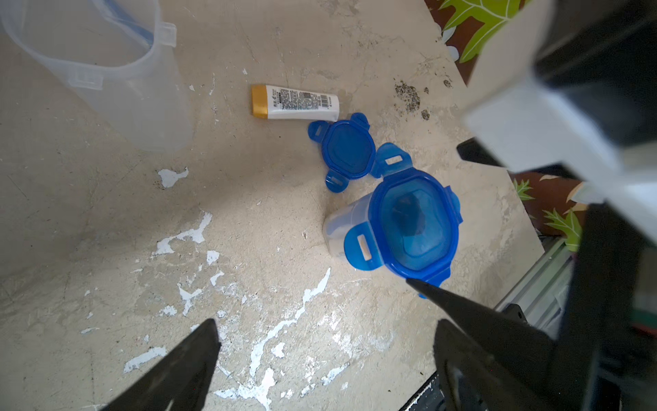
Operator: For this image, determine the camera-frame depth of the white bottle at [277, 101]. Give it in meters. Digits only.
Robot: 0.298
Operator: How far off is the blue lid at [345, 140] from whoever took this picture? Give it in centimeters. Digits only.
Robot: 34.3
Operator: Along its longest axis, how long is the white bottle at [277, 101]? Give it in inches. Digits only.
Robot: 4.6
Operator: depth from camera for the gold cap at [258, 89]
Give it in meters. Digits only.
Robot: 0.295
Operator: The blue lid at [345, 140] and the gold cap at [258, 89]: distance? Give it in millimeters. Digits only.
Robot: 133
